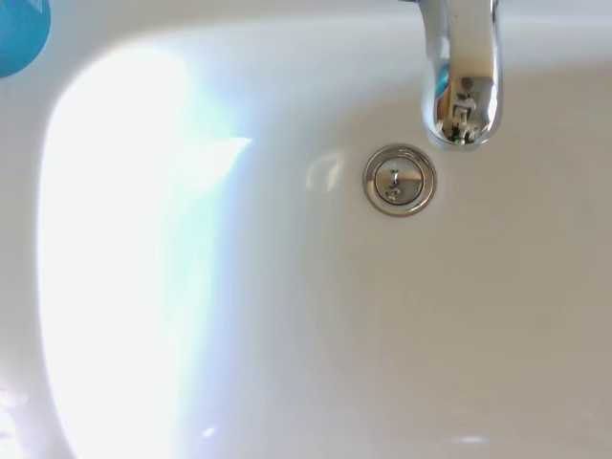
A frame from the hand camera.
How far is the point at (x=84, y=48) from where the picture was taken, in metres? 0.30 metres
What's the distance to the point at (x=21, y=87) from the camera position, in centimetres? 30 centimetres
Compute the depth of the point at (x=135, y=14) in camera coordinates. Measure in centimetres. 30 centimetres
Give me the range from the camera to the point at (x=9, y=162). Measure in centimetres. 29 centimetres
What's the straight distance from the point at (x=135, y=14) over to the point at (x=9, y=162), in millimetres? 100 millimetres
